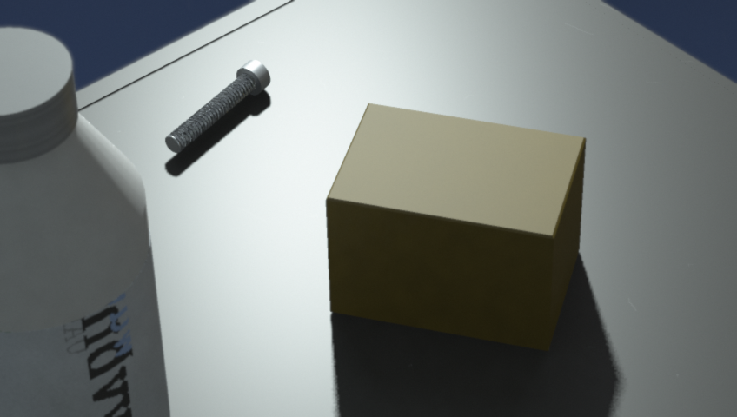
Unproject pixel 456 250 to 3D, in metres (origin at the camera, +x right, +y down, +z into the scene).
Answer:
(0.022, 0.011, 0.557)

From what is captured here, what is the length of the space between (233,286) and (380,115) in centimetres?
6.1

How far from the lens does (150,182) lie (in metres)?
0.625

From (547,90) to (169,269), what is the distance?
130 mm

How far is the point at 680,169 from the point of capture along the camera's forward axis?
625 mm

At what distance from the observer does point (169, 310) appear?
0.586m

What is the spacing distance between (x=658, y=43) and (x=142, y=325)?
0.761ft

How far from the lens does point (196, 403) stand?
0.560 metres

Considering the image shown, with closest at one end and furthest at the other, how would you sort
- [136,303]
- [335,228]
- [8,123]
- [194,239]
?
[8,123] → [136,303] → [335,228] → [194,239]

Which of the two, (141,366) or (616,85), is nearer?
(141,366)

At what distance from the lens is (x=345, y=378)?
1.856 feet

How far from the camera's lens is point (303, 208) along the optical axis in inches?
24.23

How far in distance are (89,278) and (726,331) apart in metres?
0.184

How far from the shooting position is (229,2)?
327.9 cm

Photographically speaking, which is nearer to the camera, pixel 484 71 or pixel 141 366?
pixel 141 366

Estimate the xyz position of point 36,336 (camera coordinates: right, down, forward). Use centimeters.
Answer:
(-7.1, 2.8, 47.7)

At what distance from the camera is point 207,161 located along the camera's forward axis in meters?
0.631
